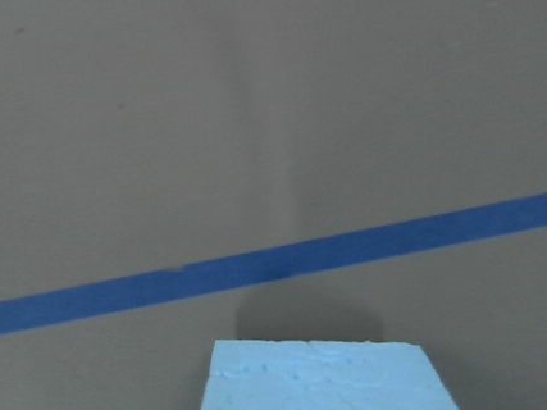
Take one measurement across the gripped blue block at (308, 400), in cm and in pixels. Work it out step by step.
Physical size: about 6.0 cm
Edges: (203, 400), (454, 400)
Size in pixels = 454 - 203 = 251 px
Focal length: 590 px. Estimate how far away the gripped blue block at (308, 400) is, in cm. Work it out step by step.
Distance = focal length * physical size / size in pixels = 590 * 6.0 / 251 = 14.1 cm
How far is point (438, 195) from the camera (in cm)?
18.5
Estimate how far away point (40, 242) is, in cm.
18.2
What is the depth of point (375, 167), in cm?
18.5
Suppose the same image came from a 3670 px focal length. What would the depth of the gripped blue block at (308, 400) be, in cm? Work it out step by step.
Distance = focal length * physical size / size in pixels = 3670 * 6.0 / 251 = 87.7 cm
